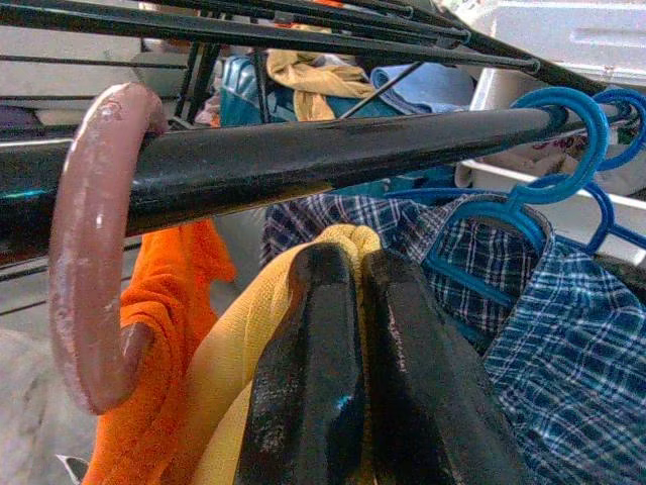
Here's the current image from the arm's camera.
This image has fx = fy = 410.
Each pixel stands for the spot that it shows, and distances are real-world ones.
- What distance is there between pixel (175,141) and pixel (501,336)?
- 9.0 inches.
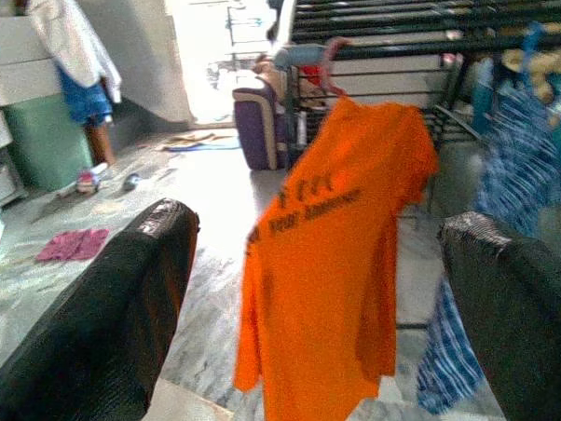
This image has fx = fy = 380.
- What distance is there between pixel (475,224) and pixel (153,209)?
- 3.0 inches.
